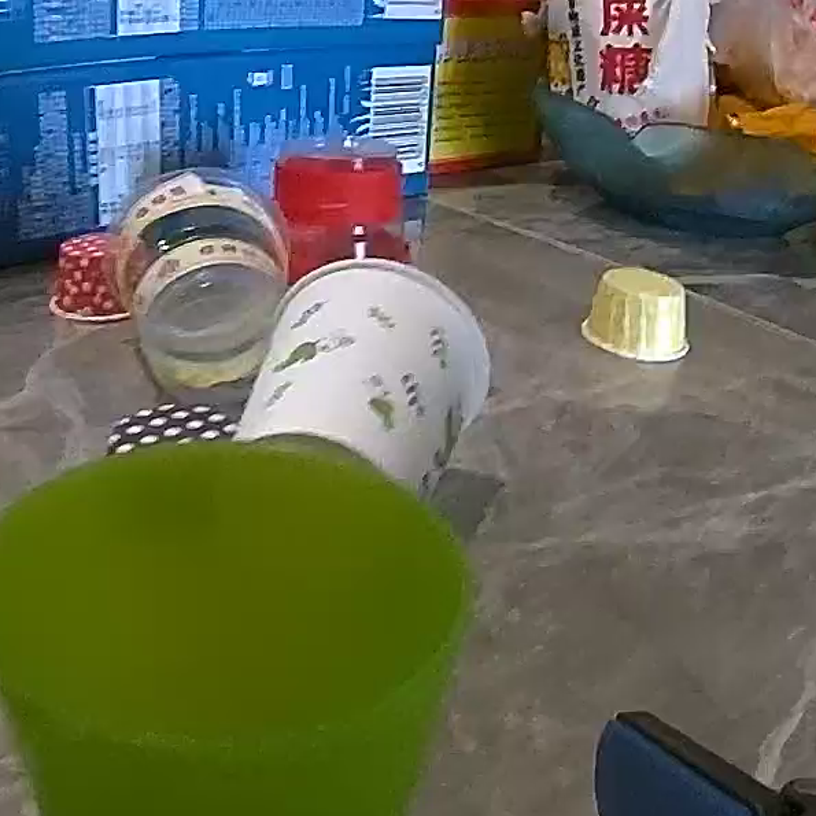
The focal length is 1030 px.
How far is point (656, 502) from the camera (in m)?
0.33
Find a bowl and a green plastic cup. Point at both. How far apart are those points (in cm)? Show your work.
Bowl: at (693, 180), depth ≈ 55.7 cm
Green plastic cup: at (221, 638), depth ≈ 17.1 cm
Difference in the image plane ≈ 33.9 cm
Depth difference = 55.7 − 17.1 = 38.6 cm
Straight-line distance = √(difference in the image plane² + depth difference²) = √(33.9² + 38.6²) = 51.4 cm
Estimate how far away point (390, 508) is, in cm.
17.0
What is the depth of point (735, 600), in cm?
28.3
